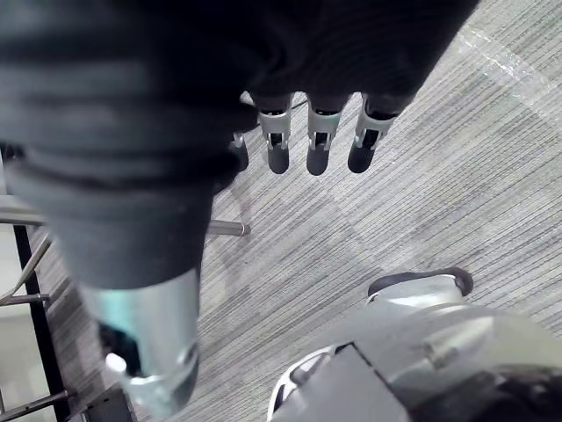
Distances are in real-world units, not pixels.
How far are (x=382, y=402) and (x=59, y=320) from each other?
4.722ft

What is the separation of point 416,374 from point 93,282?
0.132 metres

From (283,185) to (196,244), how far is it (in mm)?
606

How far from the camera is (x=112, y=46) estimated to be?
40mm

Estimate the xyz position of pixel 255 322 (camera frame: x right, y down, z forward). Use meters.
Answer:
(-0.048, 0.256, 0.677)

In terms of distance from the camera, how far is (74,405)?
104.1 centimetres

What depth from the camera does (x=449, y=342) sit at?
12.8cm

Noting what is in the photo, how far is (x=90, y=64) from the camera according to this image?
0.040 metres

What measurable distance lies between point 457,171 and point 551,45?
260 millimetres

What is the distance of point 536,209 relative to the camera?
0.440m

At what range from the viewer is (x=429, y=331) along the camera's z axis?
14.1cm

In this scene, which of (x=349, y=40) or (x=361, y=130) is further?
(x=361, y=130)

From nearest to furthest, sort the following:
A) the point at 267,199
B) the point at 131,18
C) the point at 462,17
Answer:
the point at 131,18 < the point at 462,17 < the point at 267,199

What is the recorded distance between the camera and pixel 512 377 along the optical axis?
0.337 ft

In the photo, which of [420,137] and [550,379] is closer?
[550,379]

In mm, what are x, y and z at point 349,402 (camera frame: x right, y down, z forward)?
(35, 85, 125)

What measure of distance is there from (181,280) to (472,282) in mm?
564

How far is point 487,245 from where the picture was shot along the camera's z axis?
18.43 inches

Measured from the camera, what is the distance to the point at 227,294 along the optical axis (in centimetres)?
72.1

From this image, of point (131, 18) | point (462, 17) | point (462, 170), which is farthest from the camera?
point (462, 170)

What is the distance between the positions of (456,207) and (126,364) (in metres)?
0.568

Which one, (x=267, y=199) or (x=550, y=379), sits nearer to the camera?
(x=550, y=379)

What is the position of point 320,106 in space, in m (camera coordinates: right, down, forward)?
(0.021, -0.052, 0.119)
